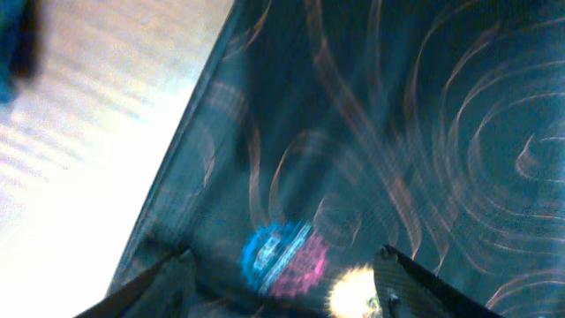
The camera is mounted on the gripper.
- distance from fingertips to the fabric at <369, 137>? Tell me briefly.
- 2.3 in from the fingertips.
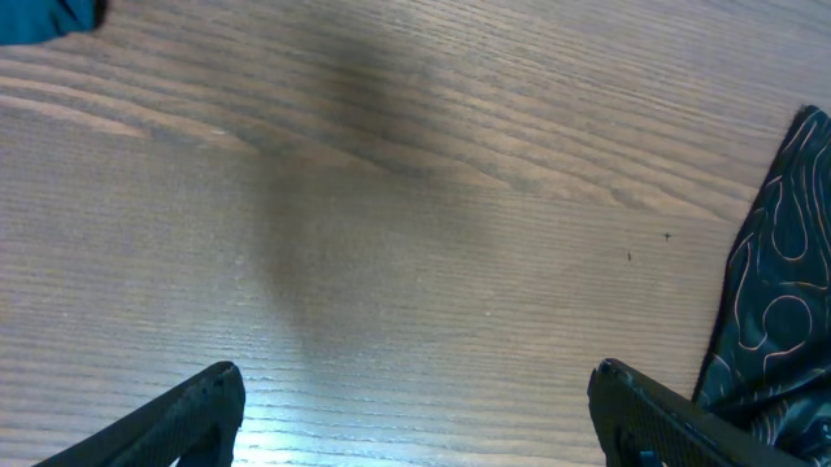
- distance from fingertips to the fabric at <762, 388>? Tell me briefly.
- 13.3 in from the fingertips.
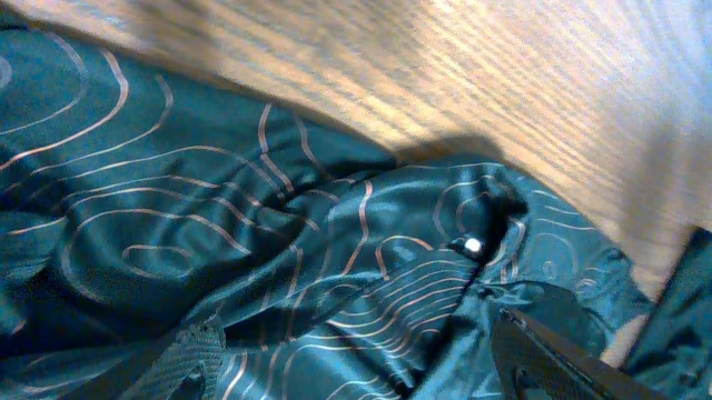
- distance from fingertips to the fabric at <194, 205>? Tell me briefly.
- 4.2 in from the fingertips.
